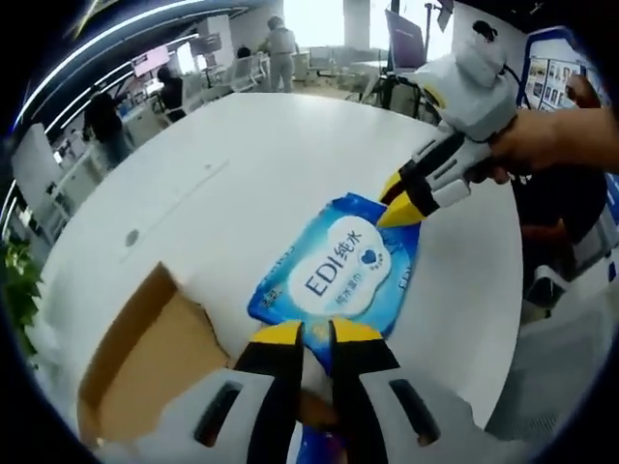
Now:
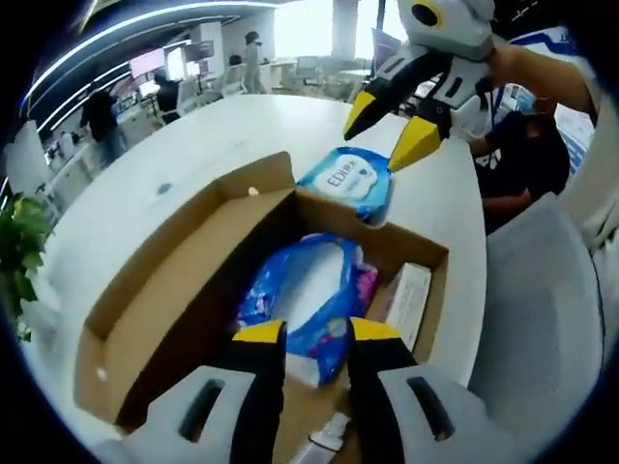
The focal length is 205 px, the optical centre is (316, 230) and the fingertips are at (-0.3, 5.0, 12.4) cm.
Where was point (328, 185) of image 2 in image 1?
[307, 293]
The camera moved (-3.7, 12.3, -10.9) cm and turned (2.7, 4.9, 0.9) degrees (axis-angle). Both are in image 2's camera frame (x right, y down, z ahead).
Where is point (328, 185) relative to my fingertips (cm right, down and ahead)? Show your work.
In image 1: (307, 293)
Lens distortion: small
Without the rotation = (307, 293) rotated by (-2.7, -4.9, -0.9) degrees = (290, 305)
Disparity in y = 305 - 185 = 120 px
Pixels from centre = 305 - 230 = 75 px
Depth = (focal length * move down - pixels from centre * move ahead) / disparity = (205 * 12.3 - 75 * (-10.9)) / 120 = (2521.5 - (-817.5)) / 120 = 3339 / 120 = 27.8 cm
Right of the camera ≈ 1.6 cm
Down from the camera ≈ -6.3 cm
From the fingertips = (right, down, depth) - fingertips = (1.6, -6.3, 27.8) - (-0.3, 5.0, 12.4) = (1.9, -11.3, 15.4) cm
Between the fingers? no
